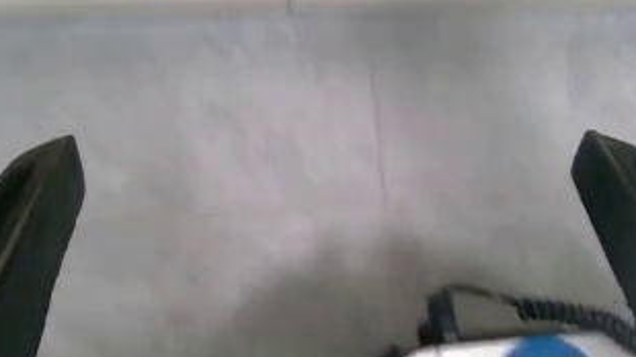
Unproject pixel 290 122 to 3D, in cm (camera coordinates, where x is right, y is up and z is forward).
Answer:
(-3.7, 7.2, 85.5)

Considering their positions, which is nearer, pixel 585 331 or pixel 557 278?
pixel 585 331

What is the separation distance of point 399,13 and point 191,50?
28.4cm

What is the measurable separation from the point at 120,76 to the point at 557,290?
2.016ft

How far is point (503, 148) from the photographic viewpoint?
89.0 centimetres

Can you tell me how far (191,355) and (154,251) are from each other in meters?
0.131

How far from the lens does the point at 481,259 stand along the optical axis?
849 millimetres

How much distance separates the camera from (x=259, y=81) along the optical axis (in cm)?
86.2

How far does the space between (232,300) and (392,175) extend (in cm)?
25.5

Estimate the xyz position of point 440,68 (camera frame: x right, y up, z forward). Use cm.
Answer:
(16.0, 14.7, 90.4)

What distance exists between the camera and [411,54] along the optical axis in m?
0.903

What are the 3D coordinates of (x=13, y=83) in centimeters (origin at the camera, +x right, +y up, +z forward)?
(-38.2, 11.9, 81.4)

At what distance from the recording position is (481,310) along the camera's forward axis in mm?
617

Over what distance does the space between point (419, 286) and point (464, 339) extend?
0.241m

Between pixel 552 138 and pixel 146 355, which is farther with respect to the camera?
pixel 552 138

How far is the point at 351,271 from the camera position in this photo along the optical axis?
81.9cm

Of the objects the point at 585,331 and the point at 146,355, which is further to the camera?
the point at 146,355

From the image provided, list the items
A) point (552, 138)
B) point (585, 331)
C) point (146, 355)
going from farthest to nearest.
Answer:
1. point (552, 138)
2. point (146, 355)
3. point (585, 331)

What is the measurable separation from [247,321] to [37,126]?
13.83 inches

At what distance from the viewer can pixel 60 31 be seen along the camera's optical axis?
2.754ft

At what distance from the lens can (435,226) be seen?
849mm

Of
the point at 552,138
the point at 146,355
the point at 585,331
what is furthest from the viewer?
the point at 552,138

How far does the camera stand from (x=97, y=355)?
0.756m
